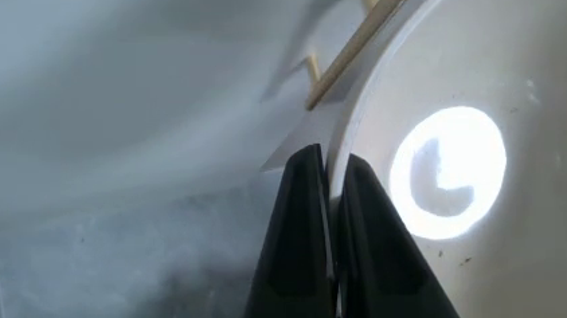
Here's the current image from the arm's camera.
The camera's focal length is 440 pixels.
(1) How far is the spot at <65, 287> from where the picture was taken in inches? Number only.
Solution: 28.6
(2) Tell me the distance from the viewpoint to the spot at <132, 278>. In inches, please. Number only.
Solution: 30.0
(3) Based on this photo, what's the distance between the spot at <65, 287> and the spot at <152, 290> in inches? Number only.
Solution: 5.5
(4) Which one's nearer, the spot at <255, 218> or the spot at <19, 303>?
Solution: spot at <19, 303>
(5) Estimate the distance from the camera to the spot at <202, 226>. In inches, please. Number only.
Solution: 32.2
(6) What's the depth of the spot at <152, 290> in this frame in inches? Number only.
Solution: 30.3
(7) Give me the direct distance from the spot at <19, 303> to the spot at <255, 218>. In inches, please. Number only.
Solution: 16.5
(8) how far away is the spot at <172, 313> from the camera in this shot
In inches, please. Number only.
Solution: 30.4
